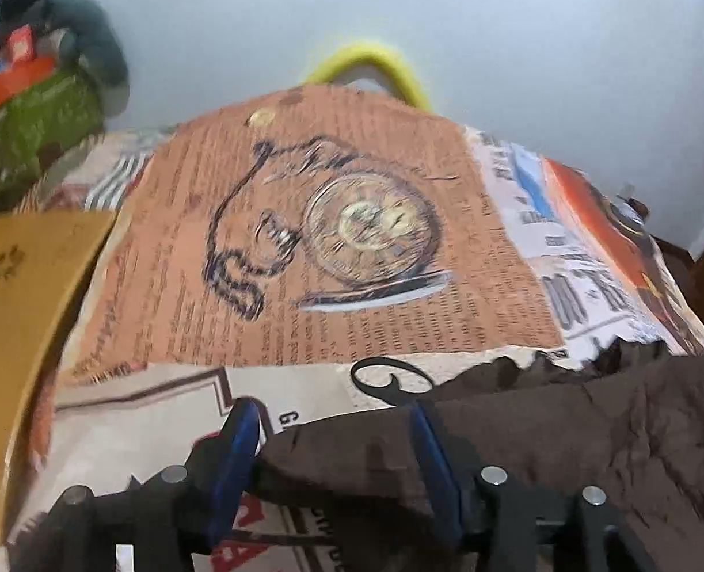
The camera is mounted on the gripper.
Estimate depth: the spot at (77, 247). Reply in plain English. Roughly 353 mm.
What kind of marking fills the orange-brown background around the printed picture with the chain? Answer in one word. Text
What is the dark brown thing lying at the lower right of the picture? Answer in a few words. A piece of crumpled cloth
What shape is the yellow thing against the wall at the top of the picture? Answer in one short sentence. It is a curved arch.
